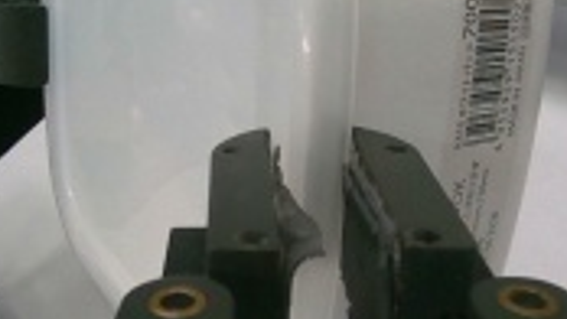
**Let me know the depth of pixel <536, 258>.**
Roughly 26.0cm.

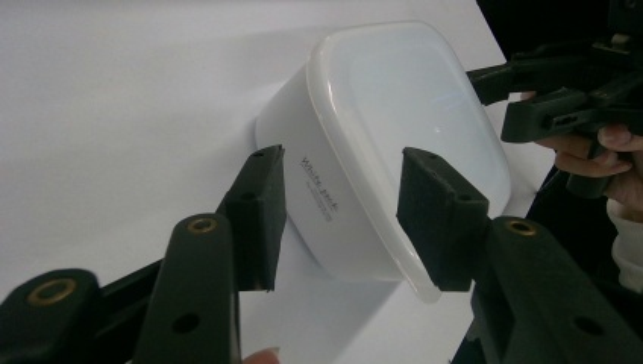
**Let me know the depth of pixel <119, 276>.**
Roughly 11.7cm.

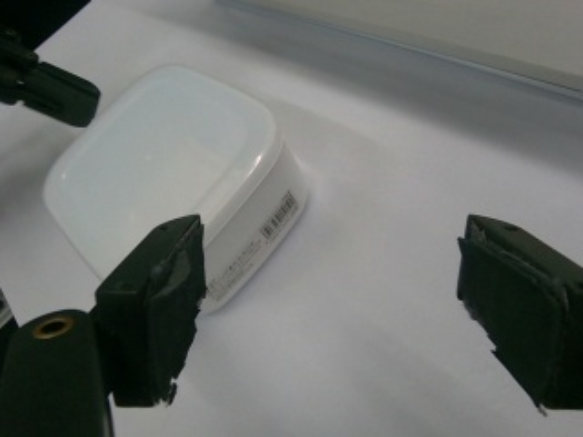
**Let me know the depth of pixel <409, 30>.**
Roughly 25.3cm.

